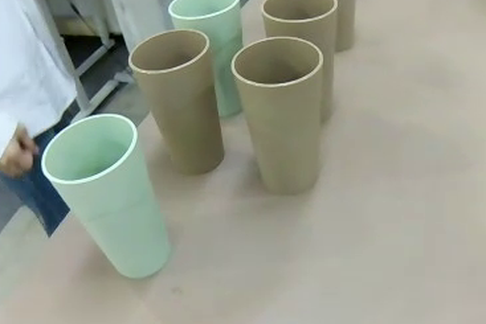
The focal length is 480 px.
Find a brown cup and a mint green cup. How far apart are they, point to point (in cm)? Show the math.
Brown cup: at (176, 109), depth ≈ 50.2 cm
Mint green cup: at (126, 222), depth ≈ 42.8 cm
Difference in the image plane ≈ 12.5 cm
Depth difference = 50.2 - 42.8 = 7.4 cm
Straight-line distance = √(difference in the image plane² + depth difference²) = √(12.5² + 7.4²) = 14.5 cm
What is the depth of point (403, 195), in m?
0.517
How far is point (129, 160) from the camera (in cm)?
38.4
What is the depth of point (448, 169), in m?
0.530
